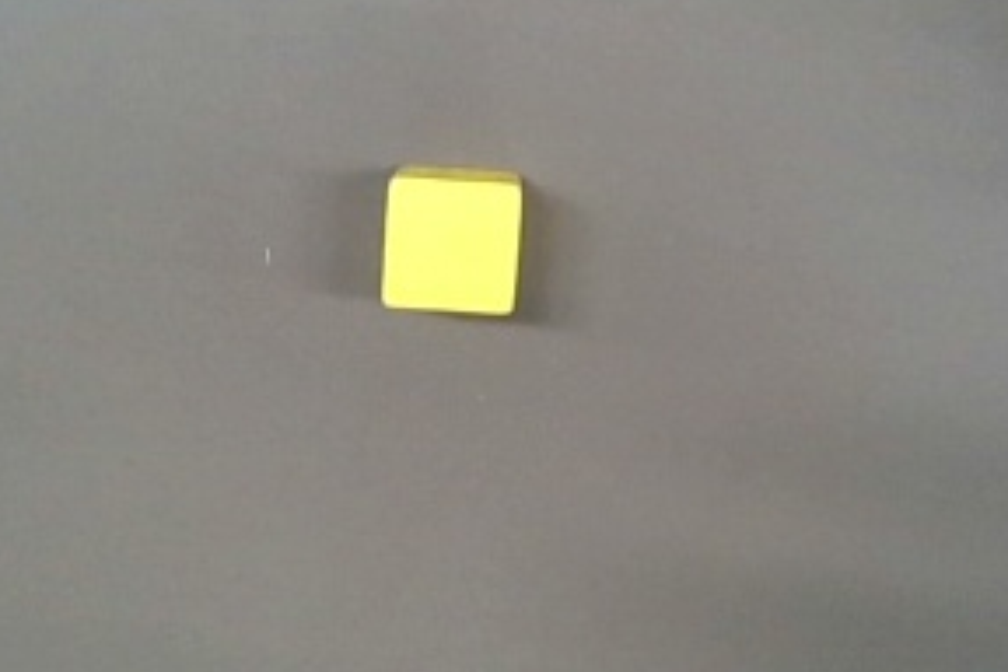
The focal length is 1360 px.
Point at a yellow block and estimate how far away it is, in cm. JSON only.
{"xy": [453, 218], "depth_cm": 50.1}
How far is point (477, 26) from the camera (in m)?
0.542
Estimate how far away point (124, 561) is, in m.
0.578
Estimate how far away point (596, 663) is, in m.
0.575
